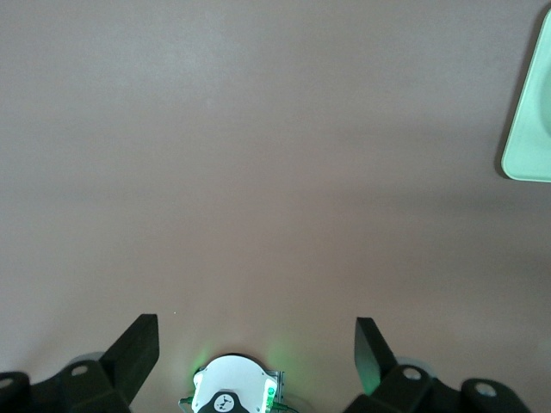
Give me the direct distance from point 145,352 to the tray located at 529,120. (in cm) Reply in plain English.
The actual distance between point 145,352 and the tray located at 529,120 is close to 62.2 cm.
How far does the camera sit from point 182,248, in cm? Reply in plain English.
The camera sees point 182,248 at a depth of 64.2 cm.
Which is more close to camera, the tray located at 529,120 or point 145,352? Reply in plain English.
Of point 145,352 and the tray located at 529,120, the one nearer the lens is point 145,352.
How far away from the viewer does point 448,280 sit, in cm? Reply in plain English.
The depth of point 448,280 is 62.3 cm.
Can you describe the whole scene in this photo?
The photo looks onto a plain, mostly empty greyish-beige surface, with part of a pale mint-green object at the upper right. Two black gripper fingers reach in from the bottom corners. Between them is a white, rounded device with green lights glowing on it.
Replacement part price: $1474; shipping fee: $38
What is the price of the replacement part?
The replacement part costs $1474.
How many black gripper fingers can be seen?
There are two black gripper fingers.
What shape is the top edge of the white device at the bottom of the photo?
Its top edge is a rounded, dome-like curve.
